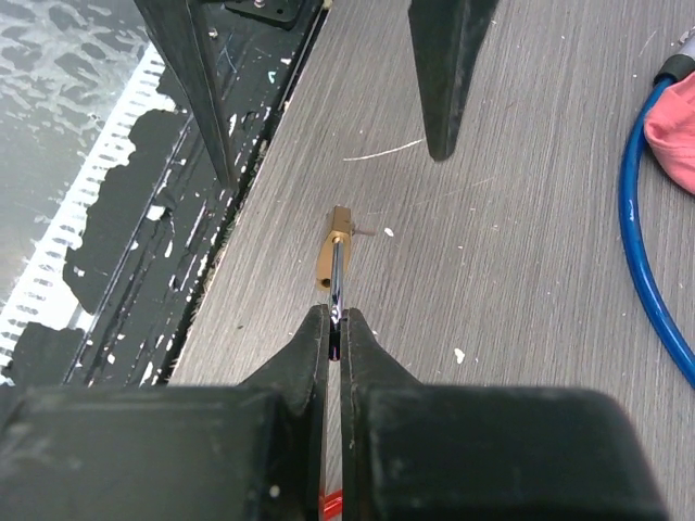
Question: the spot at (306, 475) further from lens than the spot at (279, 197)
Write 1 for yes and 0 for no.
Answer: 0

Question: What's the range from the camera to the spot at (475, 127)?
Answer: 36.4 cm

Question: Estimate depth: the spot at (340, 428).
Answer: 29.1 cm

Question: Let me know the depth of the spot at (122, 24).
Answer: 38.6 cm

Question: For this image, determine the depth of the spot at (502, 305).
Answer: 31.9 cm

